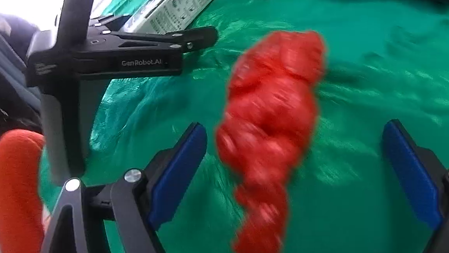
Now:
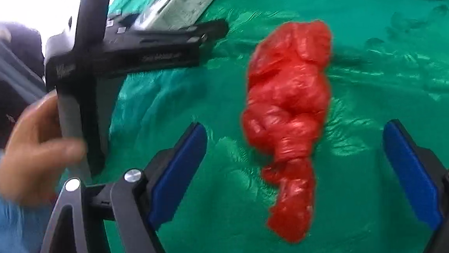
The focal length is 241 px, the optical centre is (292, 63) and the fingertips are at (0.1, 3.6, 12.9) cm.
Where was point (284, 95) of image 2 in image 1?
[263, 111]
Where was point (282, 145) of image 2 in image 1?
[253, 167]
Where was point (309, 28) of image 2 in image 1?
[300, 39]
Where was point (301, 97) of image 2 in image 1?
[281, 115]
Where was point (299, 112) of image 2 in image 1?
[277, 132]
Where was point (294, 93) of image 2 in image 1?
[273, 110]
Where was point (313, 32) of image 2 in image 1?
[304, 43]
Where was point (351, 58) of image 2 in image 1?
[344, 74]
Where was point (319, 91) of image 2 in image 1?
[303, 109]
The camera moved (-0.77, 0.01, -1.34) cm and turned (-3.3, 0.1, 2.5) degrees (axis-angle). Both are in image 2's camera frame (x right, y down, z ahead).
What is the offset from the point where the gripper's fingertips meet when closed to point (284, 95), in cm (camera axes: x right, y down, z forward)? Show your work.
In image 1: (263, 111)
Lens distortion: small
With the camera's turn undone = (263, 111) rotated by (3.3, -0.1, -2.5) degrees = (265, 98)
Shift in x = 265 - 284 = -19 px
Pixels from centre = 265 - 292 = -27 px
Depth = (focal length · move right - pixels from centre · move ahead) / shift = (241 · (-0.77) - (-27) · (-1.34)) / (-19) = (-185.57 - 36.18) / (-19) = -221.75 / (-19) = 11.7 cm
Right of the camera = (x - centre x) · depth / focal length = (284 - 292) · 11.7 / 241 = -0.4 cm
Down from the camera = (y - centre y) · depth / focal length = (95 - 63) · 11.7 / 241 = 1.6 cm
From the fingertips = (right, down, depth) - fingertips = (-0.4, 1.6, 11.7) - (0.1, 3.6, 12.9) = (-0.5, -2.0, -1.2) cm
Between the fingers? no
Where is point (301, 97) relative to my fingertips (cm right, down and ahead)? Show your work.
In image 1: (281, 115)
Lens distortion: small
With the camera's turn undone = (281, 115) rotated by (3.3, -0.1, -2.5) degrees = (283, 101)
Shift in x = 283 - 301 = -18 px
Pixels from centre = 283 - 292 = -9 px
Depth = (focal length · move right - pixels from centre · move ahead) / shift = (241 · (-0.77) - (-9) · (-1.34)) / (-18) = (-185.57 - 12.06) / (-18) = -197.63 / (-18) = 11.0 cm
Right of the camera = (x - centre x) · depth / focal length = (301 - 292) · 11.0 / 241 = 0.4 cm
Down from the camera = (y - centre y) · depth / focal length = (97 - 63) · 11.0 / 241 = 1.6 cm
From the fingertips = (right, down, depth) - fingertips = (0.4, 1.6, 11.0) - (0.1, 3.6, 12.9) = (0.3, -2.0, -1.9) cm
Between the fingers? no
